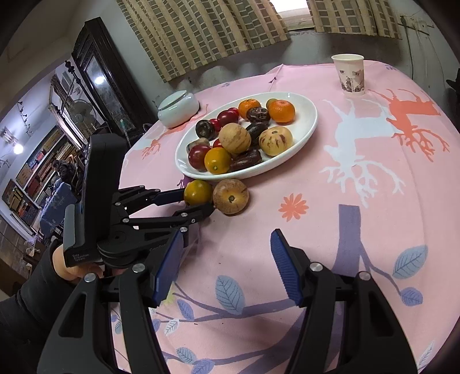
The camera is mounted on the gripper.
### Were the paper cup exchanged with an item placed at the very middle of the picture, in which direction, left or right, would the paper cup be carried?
Left.

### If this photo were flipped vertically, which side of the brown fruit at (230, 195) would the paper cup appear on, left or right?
Right.

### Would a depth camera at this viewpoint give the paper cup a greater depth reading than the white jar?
No.

